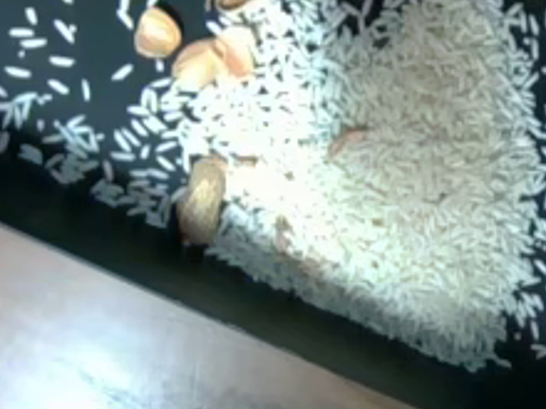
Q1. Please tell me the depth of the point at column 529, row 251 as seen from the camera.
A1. 26.1 cm

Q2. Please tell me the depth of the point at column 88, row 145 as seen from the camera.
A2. 25.9 cm

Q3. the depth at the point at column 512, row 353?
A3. 26.5 cm

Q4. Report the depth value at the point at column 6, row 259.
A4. 26.6 cm

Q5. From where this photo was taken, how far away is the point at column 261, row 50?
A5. 25.5 cm

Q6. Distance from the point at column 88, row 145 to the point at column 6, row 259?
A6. 4.3 cm

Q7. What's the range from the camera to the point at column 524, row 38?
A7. 25.4 cm

